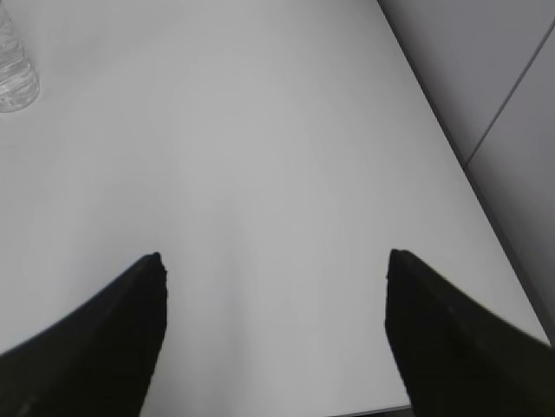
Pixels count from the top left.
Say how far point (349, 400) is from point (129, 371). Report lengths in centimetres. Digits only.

27

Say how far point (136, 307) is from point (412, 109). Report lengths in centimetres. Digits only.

49

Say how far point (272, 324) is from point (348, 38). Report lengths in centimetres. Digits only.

42

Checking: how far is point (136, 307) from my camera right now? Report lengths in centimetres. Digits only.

10

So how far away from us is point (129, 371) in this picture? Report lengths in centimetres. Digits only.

9

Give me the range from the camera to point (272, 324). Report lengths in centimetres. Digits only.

35

